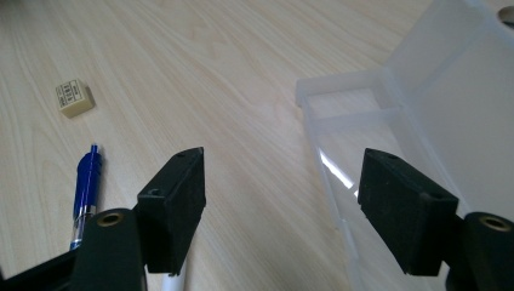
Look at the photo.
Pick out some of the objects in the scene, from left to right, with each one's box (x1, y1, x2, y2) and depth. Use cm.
- beige eraser: [56, 79, 95, 118], 22.7 cm
- blue pen: [70, 144, 102, 250], 19.3 cm

